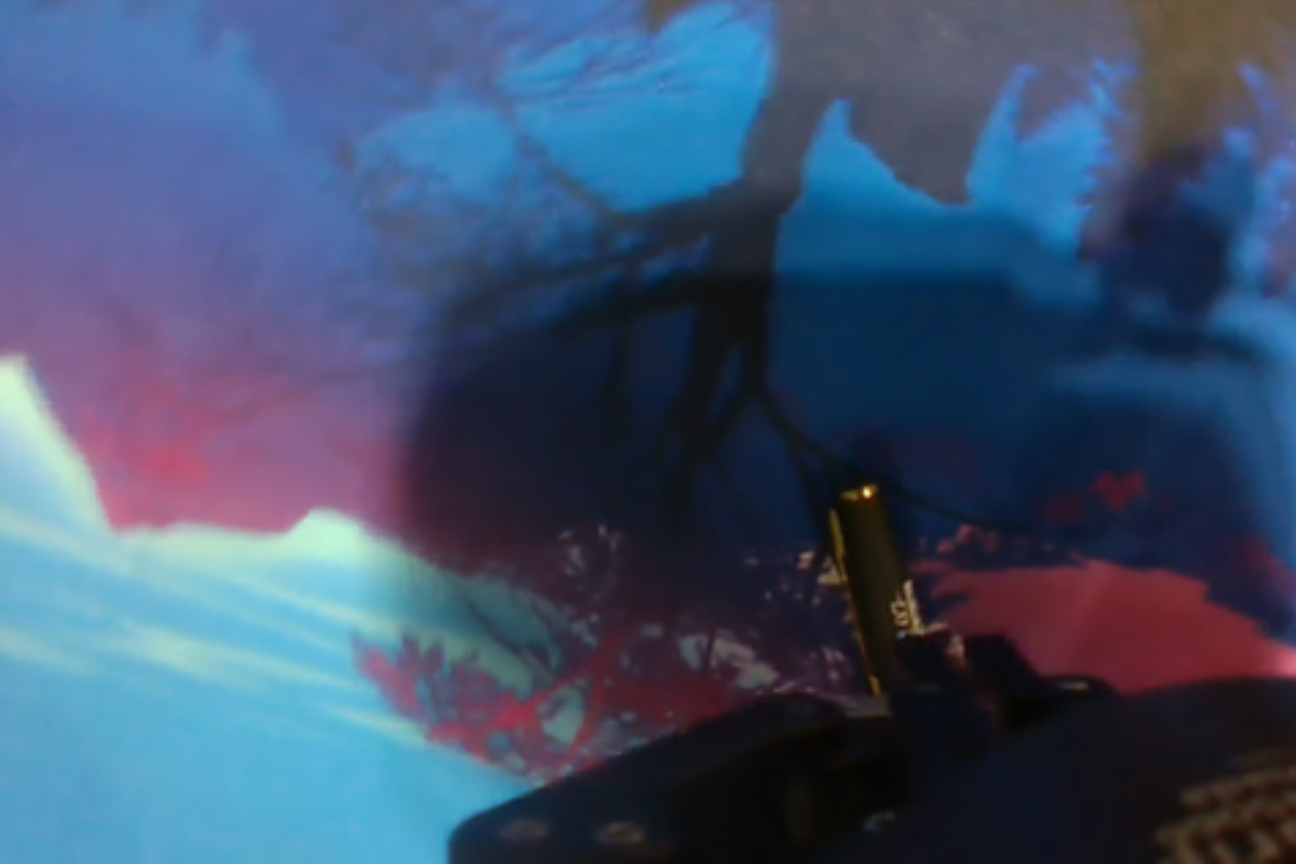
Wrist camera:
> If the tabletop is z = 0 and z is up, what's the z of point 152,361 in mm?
Around 0 mm
